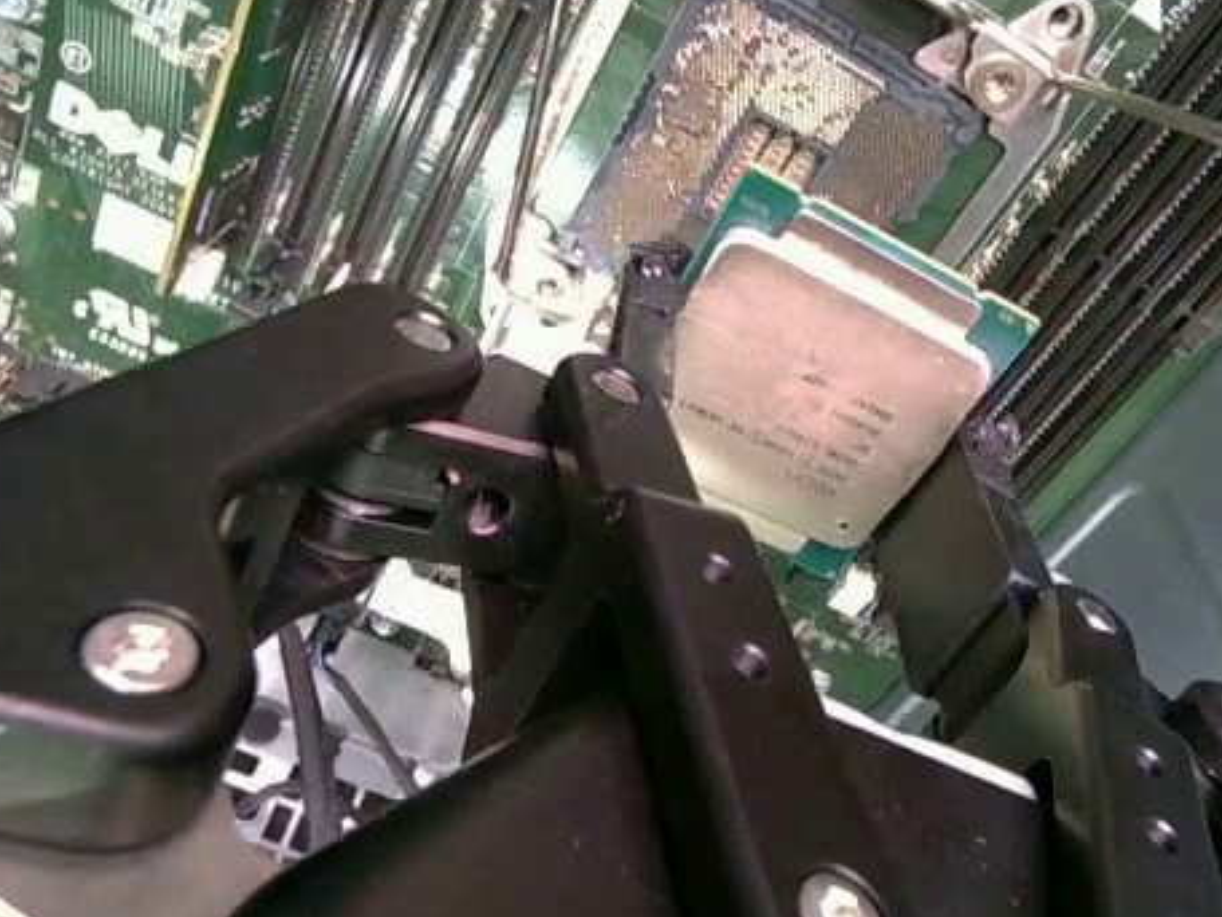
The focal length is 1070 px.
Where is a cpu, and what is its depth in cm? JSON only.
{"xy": [826, 376], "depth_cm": 14.9}
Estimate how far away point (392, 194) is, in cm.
18.5
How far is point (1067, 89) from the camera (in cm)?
16.4
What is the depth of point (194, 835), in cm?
6.3
